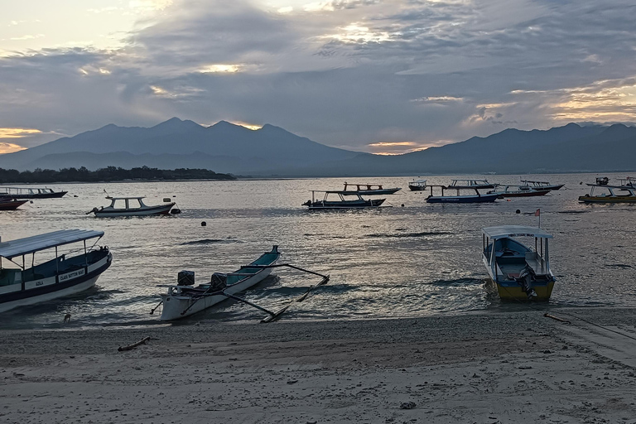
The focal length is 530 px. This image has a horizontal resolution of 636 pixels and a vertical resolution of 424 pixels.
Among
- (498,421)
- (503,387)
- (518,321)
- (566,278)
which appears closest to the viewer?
(498,421)

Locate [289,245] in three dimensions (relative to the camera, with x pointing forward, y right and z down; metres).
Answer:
(35.81, -1.92, 2.25)

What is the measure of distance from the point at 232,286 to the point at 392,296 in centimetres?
577

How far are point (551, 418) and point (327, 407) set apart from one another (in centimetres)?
322

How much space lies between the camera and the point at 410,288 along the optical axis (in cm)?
2055

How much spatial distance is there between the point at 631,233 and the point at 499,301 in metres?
26.2

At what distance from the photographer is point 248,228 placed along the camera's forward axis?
48500mm

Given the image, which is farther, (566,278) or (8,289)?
(566,278)

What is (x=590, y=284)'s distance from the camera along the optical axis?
20.5 m

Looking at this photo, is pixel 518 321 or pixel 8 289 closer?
pixel 518 321

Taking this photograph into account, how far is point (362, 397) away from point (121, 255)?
26.5 metres

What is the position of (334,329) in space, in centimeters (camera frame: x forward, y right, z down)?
(1423, 45, 312)

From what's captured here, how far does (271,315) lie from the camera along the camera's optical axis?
1647cm

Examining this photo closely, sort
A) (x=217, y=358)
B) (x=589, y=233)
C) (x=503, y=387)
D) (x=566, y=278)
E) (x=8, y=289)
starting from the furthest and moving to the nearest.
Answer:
(x=589, y=233) > (x=566, y=278) > (x=8, y=289) > (x=217, y=358) > (x=503, y=387)

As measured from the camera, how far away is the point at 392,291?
20.0 m

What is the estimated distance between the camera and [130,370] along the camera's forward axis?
10.6 meters

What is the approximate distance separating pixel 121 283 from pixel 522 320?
643 inches

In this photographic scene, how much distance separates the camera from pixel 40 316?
17594 millimetres

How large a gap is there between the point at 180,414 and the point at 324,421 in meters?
2.21

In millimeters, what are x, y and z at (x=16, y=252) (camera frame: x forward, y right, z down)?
(17344, -9773, 1304)

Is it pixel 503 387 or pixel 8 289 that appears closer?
pixel 503 387

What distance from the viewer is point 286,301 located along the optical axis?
1897cm

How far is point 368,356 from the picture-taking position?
36.5ft
